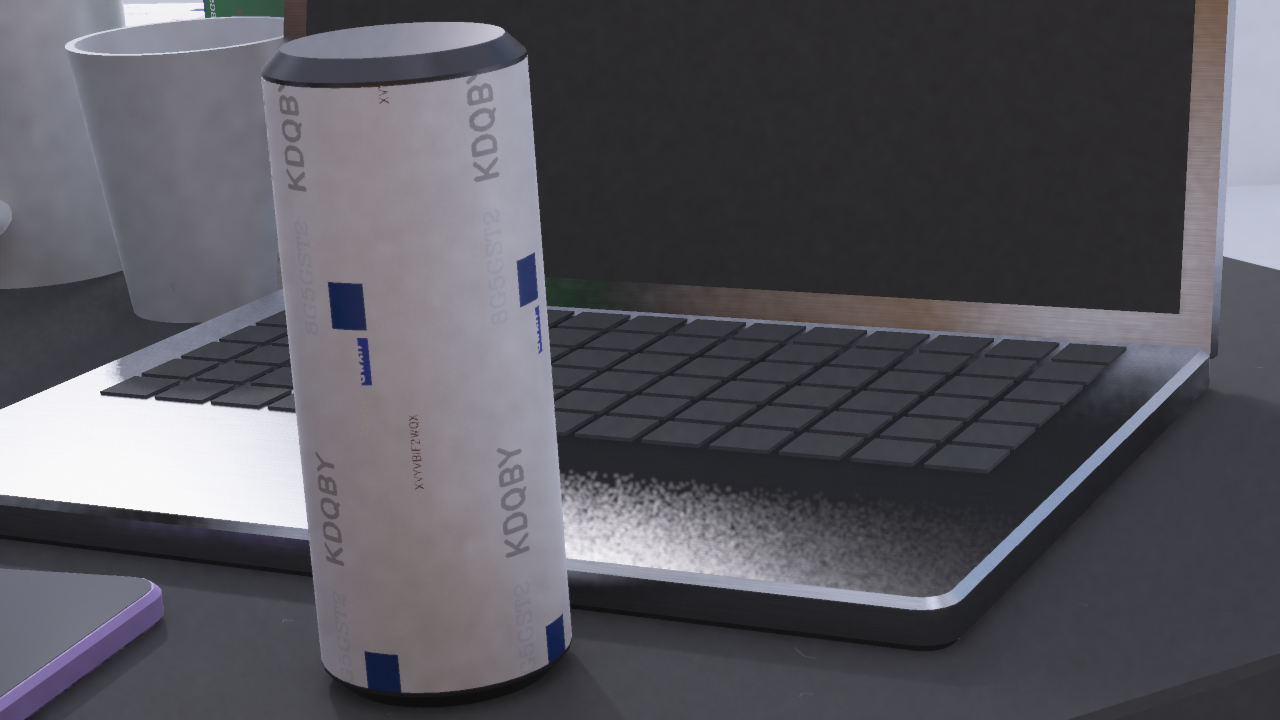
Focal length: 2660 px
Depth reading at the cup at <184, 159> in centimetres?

84.8 centimeters

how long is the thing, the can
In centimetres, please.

13.9 centimeters

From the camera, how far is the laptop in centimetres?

77.9 centimeters

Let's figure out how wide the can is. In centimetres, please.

5.2 centimeters

